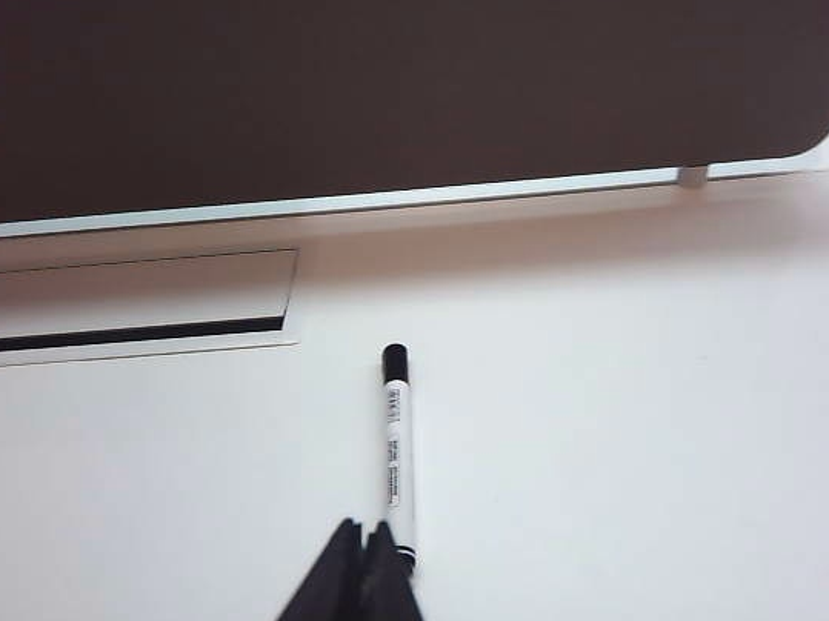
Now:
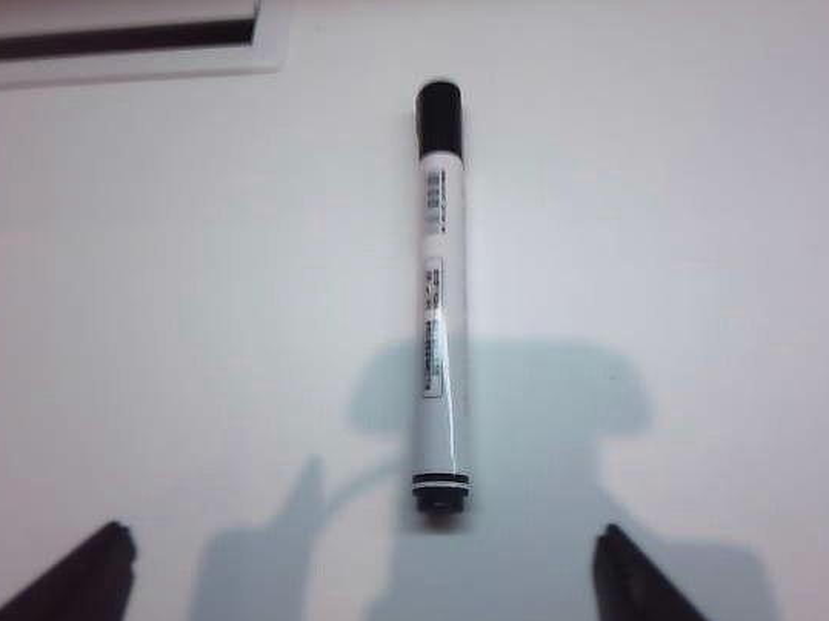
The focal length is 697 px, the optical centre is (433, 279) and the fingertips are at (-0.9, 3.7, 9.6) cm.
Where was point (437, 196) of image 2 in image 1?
[394, 403]
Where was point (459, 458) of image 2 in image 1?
[409, 539]
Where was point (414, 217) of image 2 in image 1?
[382, 416]
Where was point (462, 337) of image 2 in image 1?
[411, 477]
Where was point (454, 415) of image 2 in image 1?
[406, 517]
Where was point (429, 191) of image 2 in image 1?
[390, 400]
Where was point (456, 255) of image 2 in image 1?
[406, 433]
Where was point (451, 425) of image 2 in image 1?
[405, 520]
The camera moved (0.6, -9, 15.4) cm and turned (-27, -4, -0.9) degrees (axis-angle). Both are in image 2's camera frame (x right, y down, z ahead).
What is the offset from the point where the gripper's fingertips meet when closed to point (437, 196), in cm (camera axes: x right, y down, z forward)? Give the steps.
Match in image 1: (394, 403)
Lens distortion: small
Corrected for the turn = (394, 403) rotated by (27, 4, 0.9) degrees = (444, 67)
Disparity in y = 67 − 196 = -129 px
Pixels from centre = 67 − 279 = -212 px
Depth = (focal length × move down − pixels from centre × move ahead) ÷ disparity = (697 × (-9) − (-212) × 15.4) ÷ (-129) = (-6273 − (-3264.8)) ÷ (-129) = -3008.2 ÷ (-129) = 23.3 cm
Right of the camera = (x − centre x) × depth ÷ focal length = (437 − 433) × 23.3 ÷ 697 = 0.1 cm
Down from the camera = (y − centre y) × depth ÷ focal length = (196 − 279) × 23.3 ÷ 697 = -2.8 cm
Offset = (right, down, depth) − fingertips = (0.1, -2.8, 23.3) − (-0.9, 3.7, 9.6) = (1.0, -6.5, 13.7) cm
Between the fingers? no
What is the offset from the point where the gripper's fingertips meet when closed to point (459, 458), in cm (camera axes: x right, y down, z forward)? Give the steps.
Match in image 1: (409, 539)
Lens distortion: small
Corrected for the turn = (409, 539) rotated by (27, 4, 0.9) degrees = (457, 199)
Disparity in y = 199 − 458 = -259 px
Pixels from centre = 199 − 279 = -80 px
Depth = (focal length × move down − pixels from centre × move ahead) ÷ disparity = (697 × (-9) − (-80) × 15.4) ÷ (-259) = (-6273 − (-1232)) ÷ (-259) = -5041 ÷ (-259) = 19.5 cm
Right of the camera = (x − centre x) × depth ÷ focal length = (459 − 433) × 19.5 ÷ 697 = 0.7 cm
Down from the camera = (y − centre y) × depth ÷ focal length = (458 − 279) × 19.5 ÷ 697 = 5.0 cm
Offset = (right, down, depth) − fingertips = (0.7, 5.0, 19.5) − (-0.9, 3.7, 9.6) = (1.6, 1.3, 9.9) cm
Between the fingers? no
